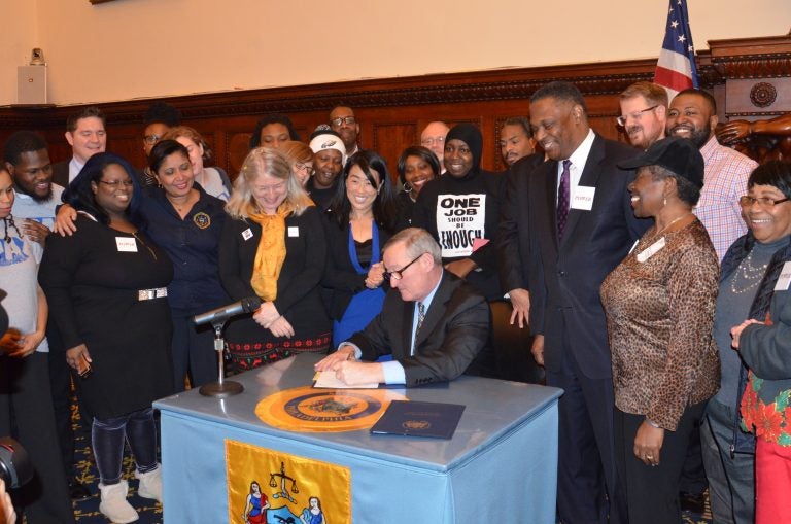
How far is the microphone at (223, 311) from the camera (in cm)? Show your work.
Edge pixels: (193, 323), (262, 301)
Actual size across the line of sight: about 26.6 cm
Apparent size = sqrt((262 - 193)^2 + (323 - 301)^2) = 72 px
Focal length: about 750 px
Distance from the camera = focal length * actual size / apparent size = 750 * 26.6 / 72 = 277.1 cm
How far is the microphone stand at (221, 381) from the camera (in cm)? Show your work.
Edge pixels: (213, 325), (235, 395)
Actual size across the line of sight: about 27.0 cm
Apparent size = sqrt((235 - 213)^2 + (395 - 325)^2) = 73 px
Distance from the camera = focal length * actual size / apparent size = 750 * 27.0 / 73 = 277.4 cm
